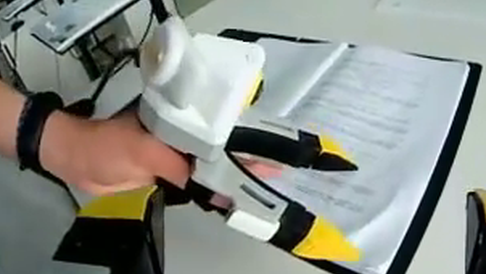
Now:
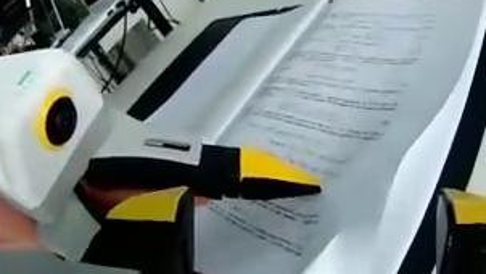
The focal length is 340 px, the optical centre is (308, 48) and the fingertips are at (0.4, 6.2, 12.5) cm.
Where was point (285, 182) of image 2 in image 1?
[344, 160]
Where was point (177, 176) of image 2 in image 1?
[282, 147]
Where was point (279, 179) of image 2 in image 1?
[342, 157]
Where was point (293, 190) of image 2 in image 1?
[344, 167]
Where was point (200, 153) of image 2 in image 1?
[297, 134]
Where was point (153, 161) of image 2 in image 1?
[270, 134]
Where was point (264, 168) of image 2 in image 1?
[334, 149]
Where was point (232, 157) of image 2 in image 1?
[315, 139]
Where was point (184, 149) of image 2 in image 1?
[287, 129]
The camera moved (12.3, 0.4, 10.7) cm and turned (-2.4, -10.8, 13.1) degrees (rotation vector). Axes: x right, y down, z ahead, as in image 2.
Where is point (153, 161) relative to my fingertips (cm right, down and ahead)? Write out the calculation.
Same point in image 1: (270, 134)
Lens distortion: too large to triangulate
Estimated depth ≈ 16.0 cm
Right of the camera ≈ -8.2 cm
Down from the camera ≈ 6.0 cm
From the fingertips = (right, down, depth) - fingertips = (-8.2, 6.0, 16.0) - (0.4, 6.2, 12.5) = (-8.6, -0.2, 3.5) cm
Between the fingers? no
